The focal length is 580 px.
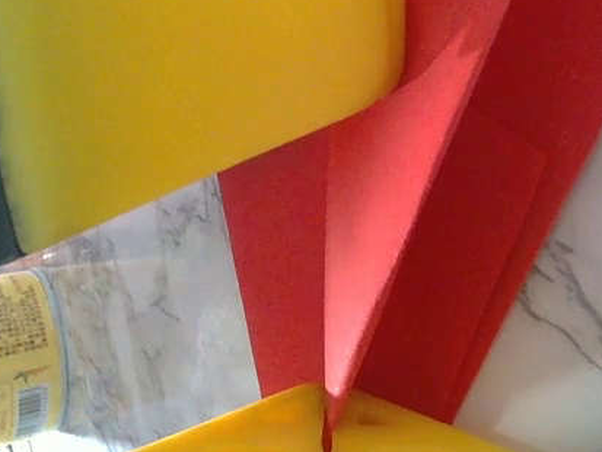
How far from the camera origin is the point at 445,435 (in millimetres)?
73

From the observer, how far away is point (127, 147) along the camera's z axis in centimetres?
5.0

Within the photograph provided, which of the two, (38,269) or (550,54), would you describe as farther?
(38,269)

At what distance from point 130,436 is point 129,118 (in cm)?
16.9

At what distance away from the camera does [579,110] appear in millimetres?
63

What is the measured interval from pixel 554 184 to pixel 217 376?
0.10 m

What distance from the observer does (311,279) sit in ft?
0.34

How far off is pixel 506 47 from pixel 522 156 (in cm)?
1.4

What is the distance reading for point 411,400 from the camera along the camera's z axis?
0.282ft

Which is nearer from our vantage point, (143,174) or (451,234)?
(143,174)

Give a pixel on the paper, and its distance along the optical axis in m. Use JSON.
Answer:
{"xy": [401, 175], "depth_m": 0.070}

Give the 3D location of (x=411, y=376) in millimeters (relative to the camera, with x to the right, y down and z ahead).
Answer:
(16, 22, 85)

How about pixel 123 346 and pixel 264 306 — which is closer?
pixel 264 306

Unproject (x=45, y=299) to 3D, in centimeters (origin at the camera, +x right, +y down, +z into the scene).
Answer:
(-10.9, 3.1, 25.2)

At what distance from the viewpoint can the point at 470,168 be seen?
74 mm

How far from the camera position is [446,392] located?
82 millimetres

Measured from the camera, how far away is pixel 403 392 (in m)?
0.09

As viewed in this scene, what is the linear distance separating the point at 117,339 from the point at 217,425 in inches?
5.06
